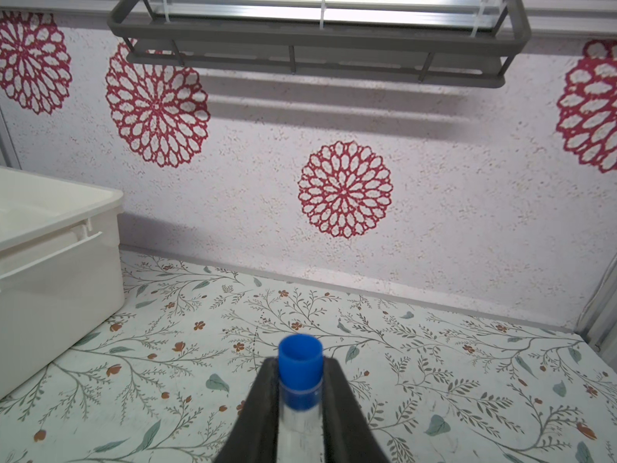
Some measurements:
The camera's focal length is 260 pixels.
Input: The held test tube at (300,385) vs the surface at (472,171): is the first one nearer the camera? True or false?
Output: true
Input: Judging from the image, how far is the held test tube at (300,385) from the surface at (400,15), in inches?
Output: 16.5 inches
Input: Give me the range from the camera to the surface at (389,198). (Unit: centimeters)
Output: 46.4 centimeters
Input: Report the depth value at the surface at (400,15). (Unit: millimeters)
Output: 335 millimeters
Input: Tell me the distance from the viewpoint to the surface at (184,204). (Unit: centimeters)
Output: 53.6 centimeters
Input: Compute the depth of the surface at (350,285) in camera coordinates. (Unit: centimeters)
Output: 53.5 centimeters
